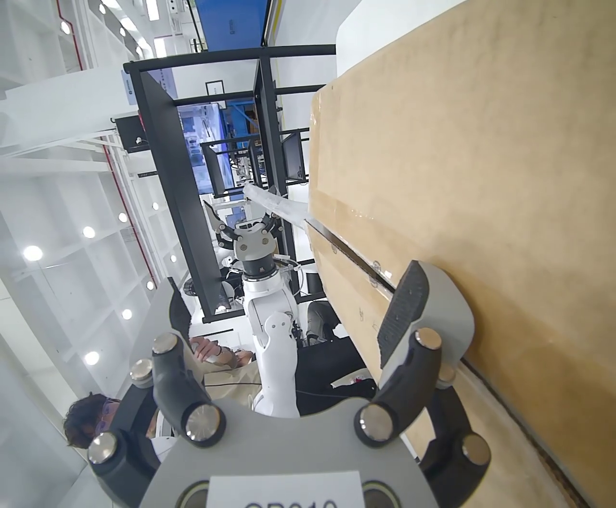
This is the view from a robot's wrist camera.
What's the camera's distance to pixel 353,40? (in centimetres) 40.9cm
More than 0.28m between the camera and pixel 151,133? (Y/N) Y
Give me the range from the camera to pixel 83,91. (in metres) 2.481m
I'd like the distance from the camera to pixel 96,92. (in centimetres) 250.1cm
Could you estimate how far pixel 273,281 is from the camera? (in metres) 0.412m
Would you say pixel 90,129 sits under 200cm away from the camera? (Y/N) N
